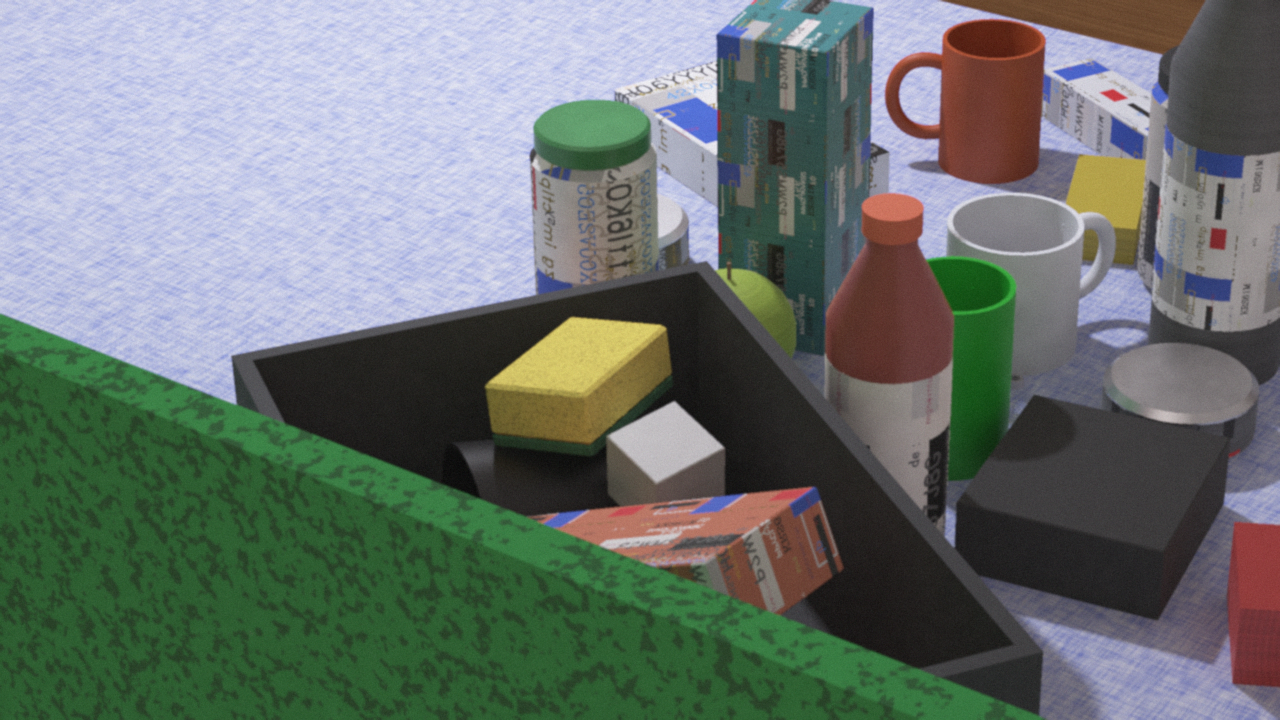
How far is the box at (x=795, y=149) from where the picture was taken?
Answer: 1.55 m
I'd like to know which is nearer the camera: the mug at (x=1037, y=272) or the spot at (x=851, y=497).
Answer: the spot at (x=851, y=497)
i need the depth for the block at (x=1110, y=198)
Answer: 1.73 m
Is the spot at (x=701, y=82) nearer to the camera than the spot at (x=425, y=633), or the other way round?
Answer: the spot at (x=425, y=633)
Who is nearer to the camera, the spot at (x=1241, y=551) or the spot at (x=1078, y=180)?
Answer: the spot at (x=1241, y=551)
